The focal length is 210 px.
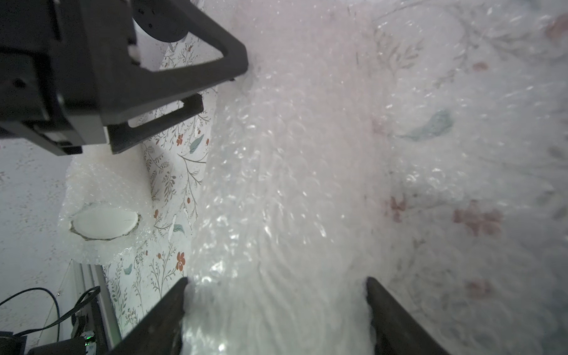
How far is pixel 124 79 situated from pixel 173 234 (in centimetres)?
22.1

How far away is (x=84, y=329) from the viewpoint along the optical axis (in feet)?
0.97

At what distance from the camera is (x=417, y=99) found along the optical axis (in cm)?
13.2

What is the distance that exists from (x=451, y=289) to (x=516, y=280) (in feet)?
0.08

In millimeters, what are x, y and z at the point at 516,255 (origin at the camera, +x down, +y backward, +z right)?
(31, -95, 101)

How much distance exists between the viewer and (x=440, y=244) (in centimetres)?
11.0

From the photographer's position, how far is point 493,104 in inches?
4.37

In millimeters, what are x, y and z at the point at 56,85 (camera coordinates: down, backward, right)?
(-29, -67, -76)

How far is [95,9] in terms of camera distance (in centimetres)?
6.9

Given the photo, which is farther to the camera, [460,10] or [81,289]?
[81,289]

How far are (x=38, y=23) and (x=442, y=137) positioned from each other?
18.4cm

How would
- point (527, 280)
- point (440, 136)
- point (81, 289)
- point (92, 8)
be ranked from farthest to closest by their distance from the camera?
point (81, 289) > point (440, 136) > point (527, 280) > point (92, 8)

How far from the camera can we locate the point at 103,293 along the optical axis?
0.33 metres

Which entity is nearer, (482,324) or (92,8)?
(92,8)

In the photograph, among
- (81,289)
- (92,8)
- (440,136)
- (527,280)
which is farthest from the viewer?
(81,289)

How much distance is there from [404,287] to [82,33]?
17.1cm

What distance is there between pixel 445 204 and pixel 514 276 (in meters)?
0.04

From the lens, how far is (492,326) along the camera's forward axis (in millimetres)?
94

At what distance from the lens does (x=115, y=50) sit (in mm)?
75

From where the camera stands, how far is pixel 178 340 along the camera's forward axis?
0.262 ft

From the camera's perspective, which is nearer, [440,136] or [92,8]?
[92,8]

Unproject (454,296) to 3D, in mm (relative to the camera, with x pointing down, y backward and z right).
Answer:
(52, -103, 80)
